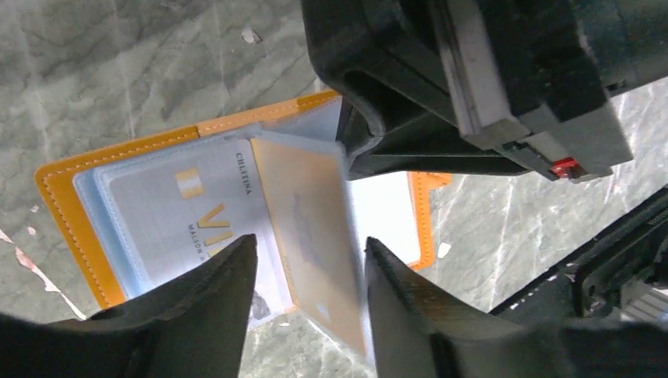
Operator: What's the z-distance of the spot at pixel <215, 247> from the camera? Round it.
Robot: 16 centimetres
Operator: Between the spot at pixel <280, 13> and the spot at pixel <360, 151>, which is at greater depth?
Robot: the spot at pixel <280, 13>
Operator: what is distance of the spot at pixel <35, 184> to the camera
Round it.
Robot: 14 centimetres
Operator: Tell me if the spot at pixel <221, 84> is nearer to the camera than 6 centimetres.
Robot: no
Operator: What's the camera depth reading for the spot at pixel <297, 120>? Round it.
Robot: 17 centimetres
Operator: For this image, determine the depth of the spot at pixel <53, 32>. Round it.
Robot: 13 centimetres
Operator: Measure how far the spot at pixel <215, 247> and the spot at pixel <297, 120> are from each other. Round it.
Robot: 6 centimetres
